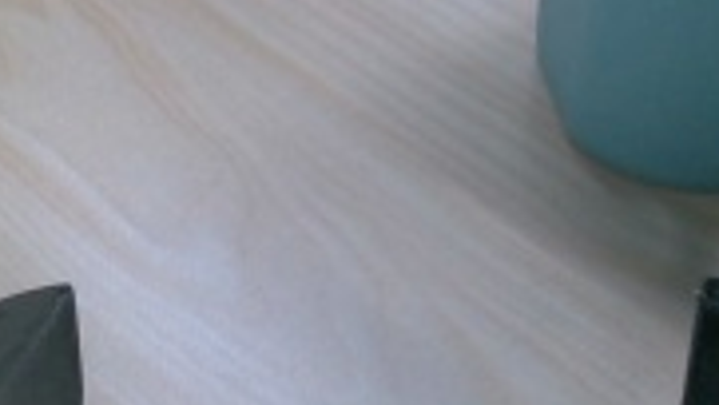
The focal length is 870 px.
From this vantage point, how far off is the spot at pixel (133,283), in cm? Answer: ~19.2 cm
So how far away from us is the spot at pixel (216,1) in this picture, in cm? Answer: ~24.5 cm
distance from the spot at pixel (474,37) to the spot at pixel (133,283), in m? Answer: ~0.109 m
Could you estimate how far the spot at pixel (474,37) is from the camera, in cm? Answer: ~23.3 cm
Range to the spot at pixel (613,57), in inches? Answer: ~7.0 in
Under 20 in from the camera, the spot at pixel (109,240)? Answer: yes
